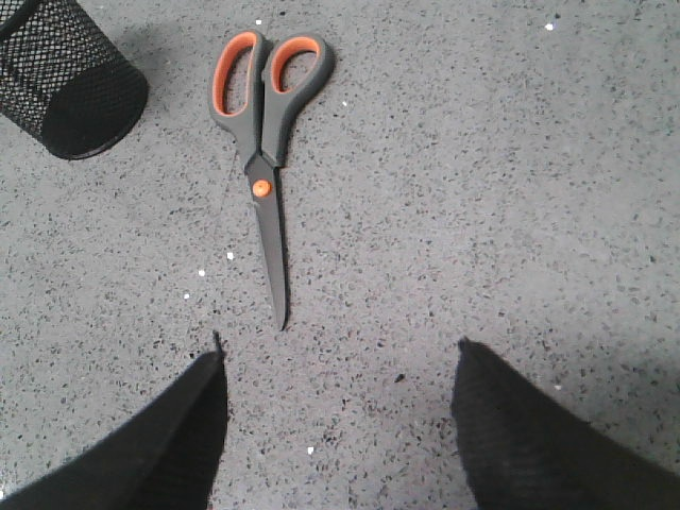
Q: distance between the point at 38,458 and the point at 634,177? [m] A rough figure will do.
approx. 0.32 m
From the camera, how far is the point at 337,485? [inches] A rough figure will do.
approx. 9 in
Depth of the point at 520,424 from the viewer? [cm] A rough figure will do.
approx. 8 cm
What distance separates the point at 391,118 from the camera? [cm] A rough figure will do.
approx. 29 cm
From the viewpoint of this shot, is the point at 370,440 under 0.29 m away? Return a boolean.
true
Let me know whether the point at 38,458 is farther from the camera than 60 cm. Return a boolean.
false
